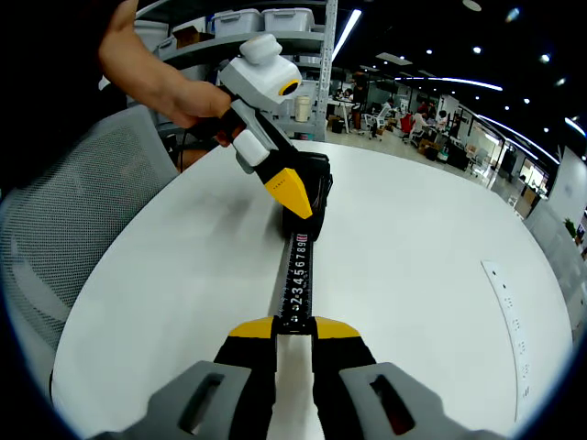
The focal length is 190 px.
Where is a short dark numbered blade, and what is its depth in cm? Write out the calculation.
Location: (296, 297)
Endpoints: (285, 283), (311, 283)
Apparent size = 311 - 285 = 26 px
Actual size ≈ 1.9 cm
Depth = focal length × actual size / apparent size = 190 × 1.9 / 26 = 13.9 cm
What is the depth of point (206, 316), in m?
0.144
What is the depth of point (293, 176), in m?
0.177
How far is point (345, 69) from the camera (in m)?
3.735
